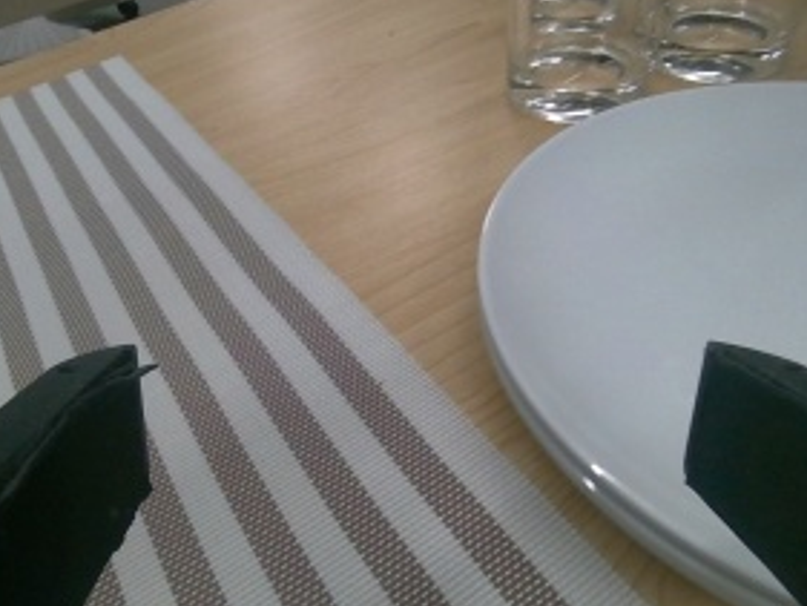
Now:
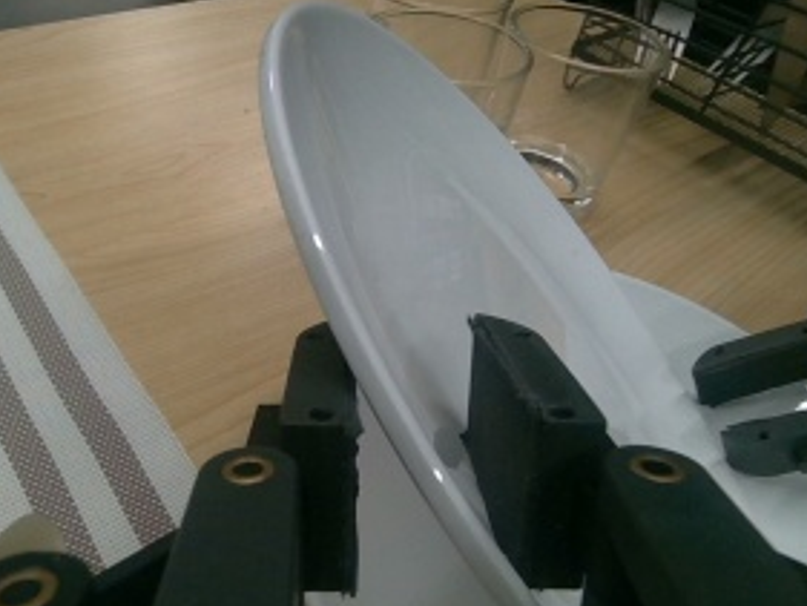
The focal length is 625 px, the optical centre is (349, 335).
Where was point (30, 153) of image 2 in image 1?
[201, 98]
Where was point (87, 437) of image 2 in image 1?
[282, 312]
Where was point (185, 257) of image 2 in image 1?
[351, 160]
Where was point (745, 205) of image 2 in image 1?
out of view
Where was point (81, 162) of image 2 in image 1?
[246, 98]
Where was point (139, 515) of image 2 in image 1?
[338, 371]
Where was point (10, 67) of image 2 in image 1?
[174, 35]
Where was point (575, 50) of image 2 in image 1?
out of view
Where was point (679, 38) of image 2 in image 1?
out of view
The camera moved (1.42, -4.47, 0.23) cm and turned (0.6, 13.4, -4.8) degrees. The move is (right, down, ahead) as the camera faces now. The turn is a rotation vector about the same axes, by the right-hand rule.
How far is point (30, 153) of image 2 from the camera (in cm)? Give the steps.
Match in image 1: (201, 98)
Lens distortion: small
With the camera's turn undone = (201, 98) rotated by (-0.6, -13.4, 4.8) degrees = (58, 67)
Parallax in y = 67 - 153 = -86 px
Pixels from centre = 67 - 335 = -268 px
Depth = (focal length * move down - pixels from centre * move ahead) / parallax = (625 * (-4.47) - (-268) * 0.23) / (-86) = (-2793.75 - (-61.64)) / (-86) = -2732.11 / (-86) = 31.8 cm
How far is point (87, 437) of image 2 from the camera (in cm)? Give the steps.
Match in image 1: (282, 312)
Lens distortion: small
With the camera's turn undone = (282, 312) rotated by (-0.6, -13.4, 4.8) degrees = (130, 305)
Parallax in y = 305 - 437 = -132 px
Pixels from centre = 305 - 335 = -30 px
Depth = (focal length * move down - pixels from centre * move ahead) / parallax = (625 * (-4.47) - (-30) * 0.23) / (-132) = (-2793.75 - (-6.9)) / (-132) = -2786.85 / (-132) = 21.1 cm
